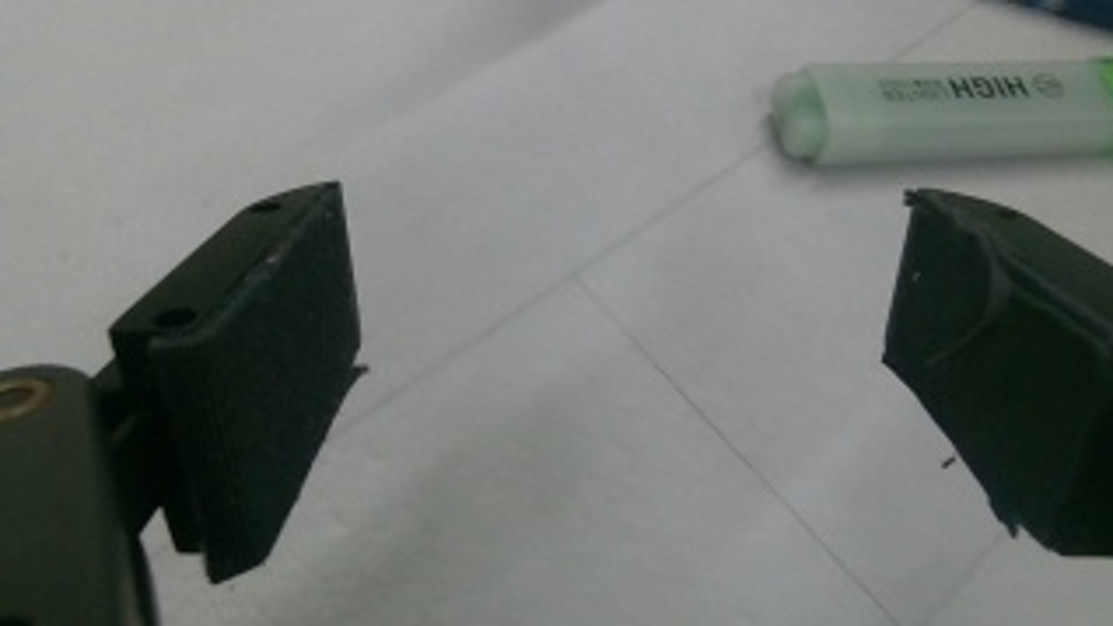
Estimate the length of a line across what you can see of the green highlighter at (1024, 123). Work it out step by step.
Real span ~ 2.2 cm
Edges: (1023, 65), (1026, 156)
Apparent span = sqrt((1026 - 1023)**2 + (156 - 65)**2) = 91 px
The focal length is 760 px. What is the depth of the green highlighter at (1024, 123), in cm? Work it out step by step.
Depth = focal length * real span / apparent span = 760 * 2.2 / 91 = 18.4 cm
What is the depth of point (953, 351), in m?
0.096
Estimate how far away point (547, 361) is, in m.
0.153
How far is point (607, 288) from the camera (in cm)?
16.2
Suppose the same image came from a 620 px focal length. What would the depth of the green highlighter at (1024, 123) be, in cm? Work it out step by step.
Depth = focal length * real span / apparent span = 620 * 2.2 / 91 = 15.0 cm
